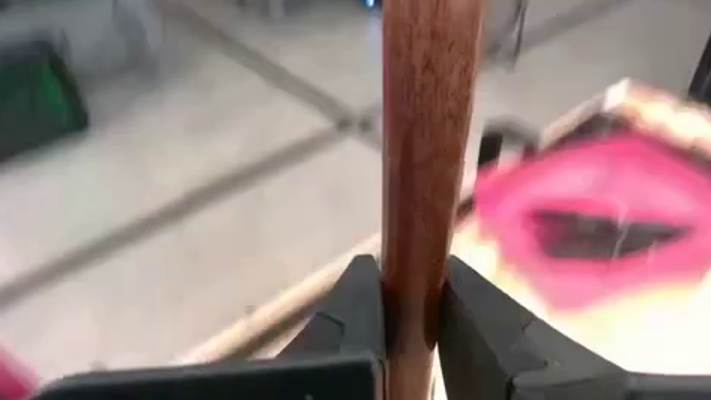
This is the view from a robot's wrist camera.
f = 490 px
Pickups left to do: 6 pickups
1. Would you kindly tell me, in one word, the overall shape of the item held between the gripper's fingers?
Elongated
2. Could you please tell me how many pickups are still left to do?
6 pickups
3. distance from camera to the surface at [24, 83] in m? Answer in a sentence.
It's roughly 2.30 metres from the lens.
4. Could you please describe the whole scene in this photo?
A dark gripper holds a reddish-brown, wood-like piece upright in the middle of the view. Behind it is a blurry pale floor crossed by darker lines, with a bright pink shape with a dark center on the right. A dark object with some green on it sits at the left edge.
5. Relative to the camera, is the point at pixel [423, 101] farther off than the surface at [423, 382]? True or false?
False
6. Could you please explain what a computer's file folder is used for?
A folder is used to group and organize files so they are easier to find.
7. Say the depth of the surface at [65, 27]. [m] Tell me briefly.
2.55 metres from the camera.
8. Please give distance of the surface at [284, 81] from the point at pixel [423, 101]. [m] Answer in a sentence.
I get 2.85 metres.
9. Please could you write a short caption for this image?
A gripper holds a smooth brown piece upright against a blurred background.
